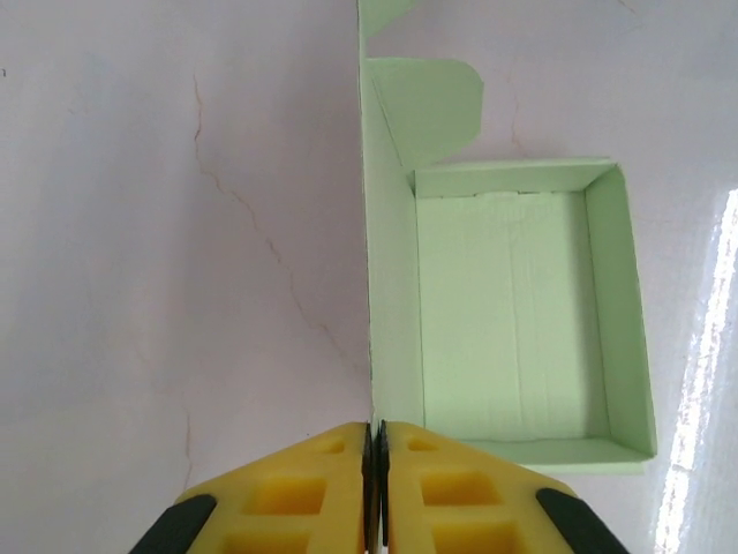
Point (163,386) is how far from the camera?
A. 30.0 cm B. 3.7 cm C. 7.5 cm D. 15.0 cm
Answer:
A
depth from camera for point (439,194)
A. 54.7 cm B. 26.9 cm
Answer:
B
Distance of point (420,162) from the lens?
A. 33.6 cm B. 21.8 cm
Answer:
B
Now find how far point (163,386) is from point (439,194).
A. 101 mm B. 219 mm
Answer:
B
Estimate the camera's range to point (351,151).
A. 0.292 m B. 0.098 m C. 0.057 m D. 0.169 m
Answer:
A
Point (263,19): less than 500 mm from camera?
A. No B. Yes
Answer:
B
